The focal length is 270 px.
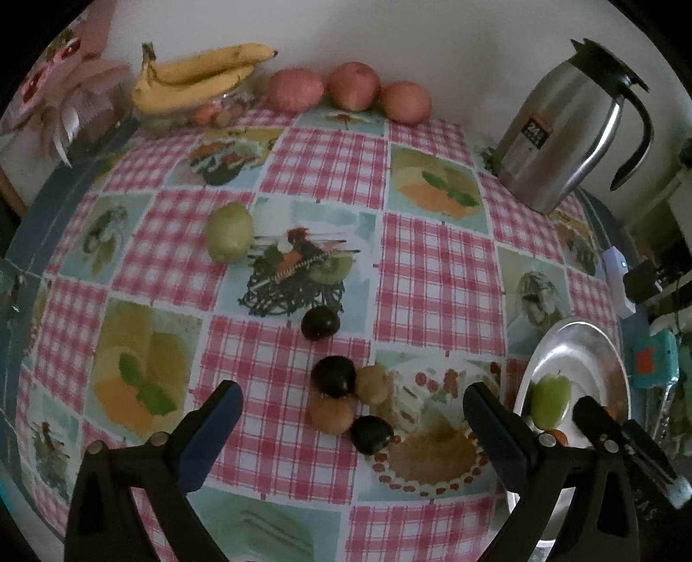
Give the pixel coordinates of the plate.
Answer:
[606, 346]

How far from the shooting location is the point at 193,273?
195 mm

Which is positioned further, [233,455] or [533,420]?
[533,420]

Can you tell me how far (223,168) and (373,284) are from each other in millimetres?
206

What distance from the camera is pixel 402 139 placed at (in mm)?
293

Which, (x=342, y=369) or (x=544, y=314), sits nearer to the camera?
(x=342, y=369)

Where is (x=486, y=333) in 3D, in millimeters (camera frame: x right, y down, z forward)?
(119, 26, 210)

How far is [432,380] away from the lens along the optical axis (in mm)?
190

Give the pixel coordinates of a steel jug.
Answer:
[562, 129]

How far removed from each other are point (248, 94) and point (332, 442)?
41.0cm

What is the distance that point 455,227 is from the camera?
0.248 metres

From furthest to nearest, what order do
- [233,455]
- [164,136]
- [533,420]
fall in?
[164,136]
[533,420]
[233,455]

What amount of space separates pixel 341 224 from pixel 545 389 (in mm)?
233

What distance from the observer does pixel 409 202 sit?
0.250 m

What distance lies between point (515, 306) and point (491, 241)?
7.4 cm

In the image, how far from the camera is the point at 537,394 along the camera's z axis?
0.178 metres

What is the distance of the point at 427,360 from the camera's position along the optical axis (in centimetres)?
19.5

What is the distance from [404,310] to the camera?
0.207 meters

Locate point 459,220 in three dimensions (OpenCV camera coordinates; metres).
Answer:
(0.114, -0.087, 0.251)

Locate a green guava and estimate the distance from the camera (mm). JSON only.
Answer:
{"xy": [229, 231], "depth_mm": 177}
